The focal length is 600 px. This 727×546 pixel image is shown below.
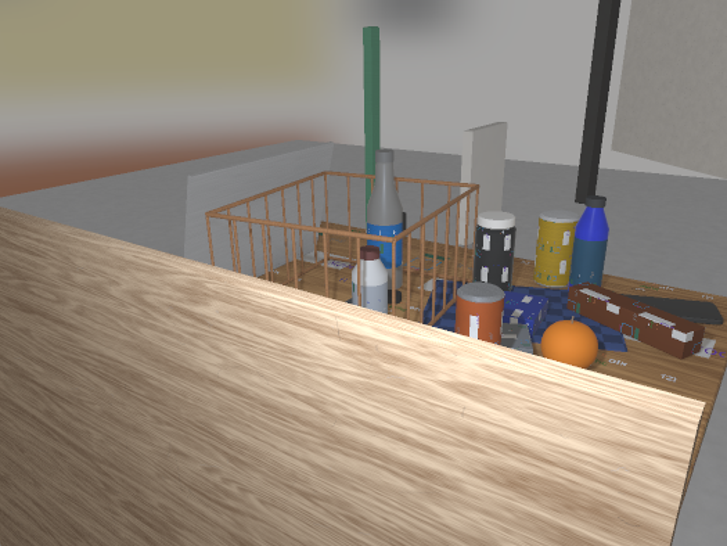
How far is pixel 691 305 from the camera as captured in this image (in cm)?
92.0

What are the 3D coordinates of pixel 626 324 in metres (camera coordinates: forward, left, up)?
(0.844, -0.372, -0.074)

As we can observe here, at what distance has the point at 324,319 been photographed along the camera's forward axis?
1.304ft

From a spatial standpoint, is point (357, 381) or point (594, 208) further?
point (594, 208)

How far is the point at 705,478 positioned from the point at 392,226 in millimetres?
1096

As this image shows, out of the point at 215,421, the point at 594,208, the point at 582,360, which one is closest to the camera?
the point at 215,421

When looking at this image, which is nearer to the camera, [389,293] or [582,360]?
[582,360]

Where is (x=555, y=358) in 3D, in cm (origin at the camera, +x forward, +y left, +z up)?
(73.7, -23.8, -10.5)

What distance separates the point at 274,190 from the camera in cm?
97.6

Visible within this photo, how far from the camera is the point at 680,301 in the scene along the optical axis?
936 mm

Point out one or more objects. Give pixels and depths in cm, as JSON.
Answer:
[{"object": "box", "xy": [637, 319], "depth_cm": 82.6}, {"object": "bottle", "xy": [385, 214], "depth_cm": 97.1}, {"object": "can", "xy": [554, 248], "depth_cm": 99.6}]

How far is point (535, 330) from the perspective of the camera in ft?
2.802

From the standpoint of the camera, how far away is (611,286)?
1028mm

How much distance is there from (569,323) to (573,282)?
259 mm

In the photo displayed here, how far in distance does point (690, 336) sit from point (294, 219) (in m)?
0.680

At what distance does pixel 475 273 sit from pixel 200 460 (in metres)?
0.570

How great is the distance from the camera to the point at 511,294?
92.3 cm

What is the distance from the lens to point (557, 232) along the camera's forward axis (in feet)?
3.234
